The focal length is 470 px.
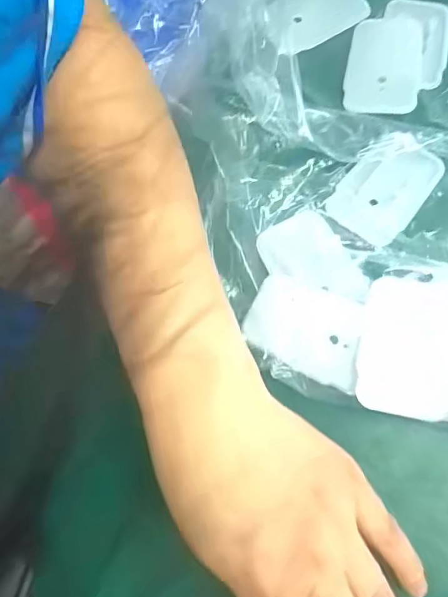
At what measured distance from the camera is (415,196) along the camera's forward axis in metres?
0.275

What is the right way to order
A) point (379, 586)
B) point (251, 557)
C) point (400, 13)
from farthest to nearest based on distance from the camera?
1. point (400, 13)
2. point (379, 586)
3. point (251, 557)

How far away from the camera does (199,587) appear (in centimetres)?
23.6

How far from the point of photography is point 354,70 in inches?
11.83

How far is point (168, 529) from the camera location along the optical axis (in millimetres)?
244

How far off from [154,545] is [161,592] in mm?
21

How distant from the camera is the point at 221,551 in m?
0.176

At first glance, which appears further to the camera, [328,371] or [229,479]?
[328,371]

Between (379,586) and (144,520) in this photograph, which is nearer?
(379,586)

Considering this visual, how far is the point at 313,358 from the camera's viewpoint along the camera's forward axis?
0.807ft

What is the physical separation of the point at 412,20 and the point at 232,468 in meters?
0.301

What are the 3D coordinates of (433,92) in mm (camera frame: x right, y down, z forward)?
(131, -128, 293)

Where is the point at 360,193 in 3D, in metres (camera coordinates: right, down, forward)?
(0.080, -0.062, 0.277)

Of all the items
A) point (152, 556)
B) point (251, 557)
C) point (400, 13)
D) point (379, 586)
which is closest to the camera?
point (251, 557)

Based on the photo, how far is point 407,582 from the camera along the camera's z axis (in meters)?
0.202

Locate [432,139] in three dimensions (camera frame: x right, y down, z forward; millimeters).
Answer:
(123, -94, 279)

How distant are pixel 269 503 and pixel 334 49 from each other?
282 mm

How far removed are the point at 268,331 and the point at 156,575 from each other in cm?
13.5

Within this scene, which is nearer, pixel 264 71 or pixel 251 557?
pixel 251 557

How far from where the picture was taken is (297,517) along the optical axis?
0.572 feet

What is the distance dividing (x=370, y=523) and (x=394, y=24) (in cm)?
29.9

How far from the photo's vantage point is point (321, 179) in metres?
0.272

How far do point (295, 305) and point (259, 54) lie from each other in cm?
13.5
